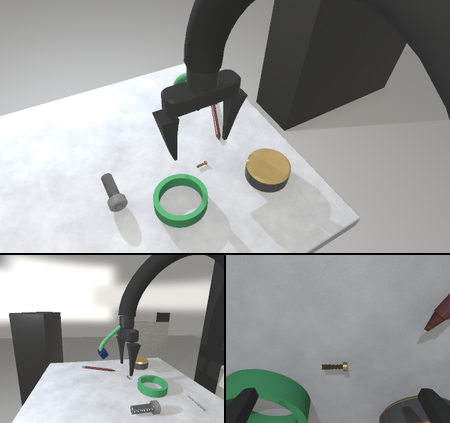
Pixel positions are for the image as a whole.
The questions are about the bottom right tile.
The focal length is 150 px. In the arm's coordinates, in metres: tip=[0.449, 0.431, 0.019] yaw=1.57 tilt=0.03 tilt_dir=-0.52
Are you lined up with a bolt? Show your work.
Bolt: pixel (335, 366)
Spot straight below the gripper: (337, 353)
Error right in the picture ≈ -0.002 m
Error up in the picture ≈ -0.010 m
Picture right, in the arm's axes = (cos(yaw), sin(yaw)) = (cos(1.57), sin(1.57)) = (0.001, 1.000)
Picture up, in the arm's axes = (-sin(yaw), cos(yaw)) = (-1.000, 0.001)
Move = error right · picture right + error up · picture up = -0.002 · (0.001, 1.000) + (-0.010) · (-1.000, 0.001) = (0.010, -0.002) m
Target = tip + move = (0.449, 0.431) + (0.010, -0.002) = (0.459, 0.429) m
Distance to move = √(0.010² + (-0.002)²) = 0.010 m
Lined up (within 0.02 m)? 0.010 < 0.02, so yes
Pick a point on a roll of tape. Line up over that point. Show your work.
Roll of tape: pixel (268, 391)
Spot straight below the gripper: (337, 353)
Error right in the picture ≈ -0.058 m
Error up in the picture ≈ -0.024 m
Picture right, in the arm's axes = (cos(yaw), sin(yaw)) = (cos(1.57), sin(1.57)) = (0.001, 1.000)
Picture up, in the arm's axes = (-sin(yaw), cos(yaw)) = (-1.000, 0.001)
Move = error right · picture right + error up · picture up = -0.058 · (0.001, 1.000) + (-0.024) · (-1.000, 0.001) = (0.024, -0.058) m
Target = tip + move = (0.449, 0.431) + (0.024, -0.058) = (0.473, 0.373) m
Distance to move = √(0.024² + (-0.058)²) = 0.063 m
Already lined up (within 0.02 m)? 0.063 ≥ 0.02, so no
